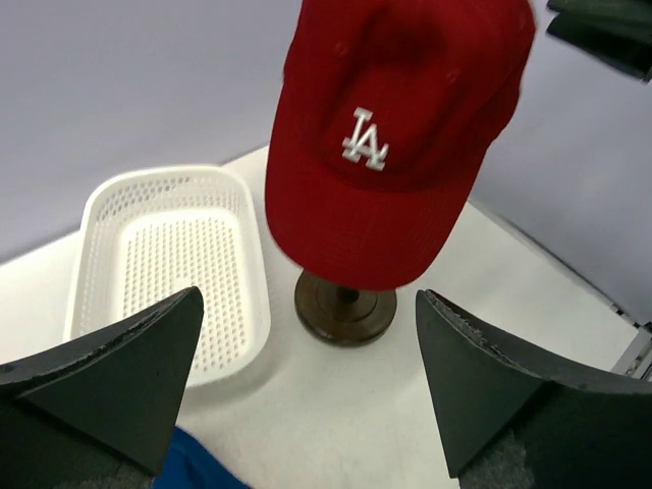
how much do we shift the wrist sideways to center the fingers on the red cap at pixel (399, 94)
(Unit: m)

0.052 m right

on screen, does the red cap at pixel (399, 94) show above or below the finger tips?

above

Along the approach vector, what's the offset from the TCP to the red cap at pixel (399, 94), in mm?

around 162 mm

